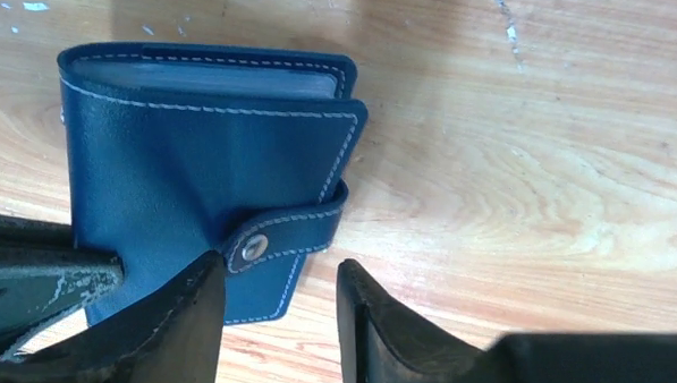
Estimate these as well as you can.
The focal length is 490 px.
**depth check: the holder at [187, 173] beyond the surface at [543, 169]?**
no

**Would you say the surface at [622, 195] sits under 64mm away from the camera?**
no

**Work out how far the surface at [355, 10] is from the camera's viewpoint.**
approximately 134mm

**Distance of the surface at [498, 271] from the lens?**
approximately 179mm

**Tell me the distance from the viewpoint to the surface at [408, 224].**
approximately 173mm

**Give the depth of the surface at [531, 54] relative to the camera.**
approximately 134mm

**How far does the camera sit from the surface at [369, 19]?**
approximately 135mm

